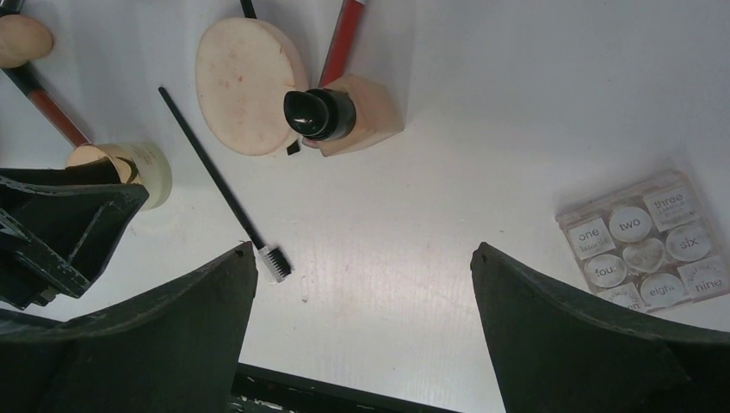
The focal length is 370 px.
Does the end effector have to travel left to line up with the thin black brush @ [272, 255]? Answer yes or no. Yes
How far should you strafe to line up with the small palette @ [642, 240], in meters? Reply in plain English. Measured left/right from the fingertips, the small palette @ [642, 240] sits 0.15 meters right.
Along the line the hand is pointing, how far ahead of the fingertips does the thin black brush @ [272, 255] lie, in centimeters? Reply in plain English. The axial distance from the jaws to the thin black brush @ [272, 255] is 7 centimeters.
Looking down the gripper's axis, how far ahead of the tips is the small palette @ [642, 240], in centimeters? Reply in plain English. Depth-wise, along the approach, the small palette @ [642, 240] lies in front of the fingers by 3 centimeters.
